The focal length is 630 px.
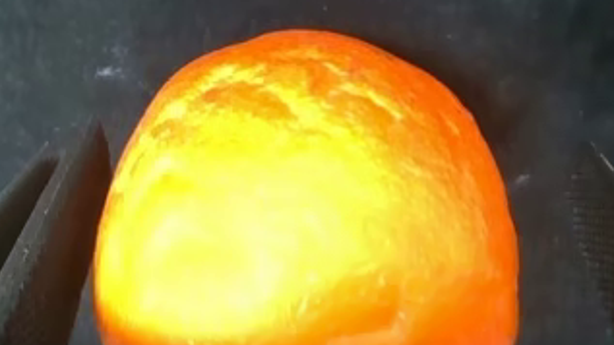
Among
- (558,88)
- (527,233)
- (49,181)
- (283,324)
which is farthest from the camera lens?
(527,233)

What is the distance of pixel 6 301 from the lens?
0.273ft

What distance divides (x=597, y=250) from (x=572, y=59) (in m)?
0.039

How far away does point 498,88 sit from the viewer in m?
0.131

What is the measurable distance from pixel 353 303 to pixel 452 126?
0.031 meters

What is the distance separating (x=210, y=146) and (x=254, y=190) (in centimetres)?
1.0

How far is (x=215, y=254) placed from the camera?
8.1 centimetres

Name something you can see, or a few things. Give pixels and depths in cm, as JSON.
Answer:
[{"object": "orange", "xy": [303, 258], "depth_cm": 7.8}]

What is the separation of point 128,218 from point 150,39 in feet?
0.167

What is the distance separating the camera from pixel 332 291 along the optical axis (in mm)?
78

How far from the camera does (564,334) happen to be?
16.8cm

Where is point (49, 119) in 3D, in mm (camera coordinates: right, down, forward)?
(-56, -12, 136)

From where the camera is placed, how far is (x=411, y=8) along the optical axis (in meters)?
0.122

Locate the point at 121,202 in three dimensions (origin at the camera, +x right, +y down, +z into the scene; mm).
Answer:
(-27, 4, 91)

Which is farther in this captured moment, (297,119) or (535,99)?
(535,99)

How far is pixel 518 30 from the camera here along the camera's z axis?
0.407ft

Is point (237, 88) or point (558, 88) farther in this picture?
point (558, 88)

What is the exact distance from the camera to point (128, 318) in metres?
0.085
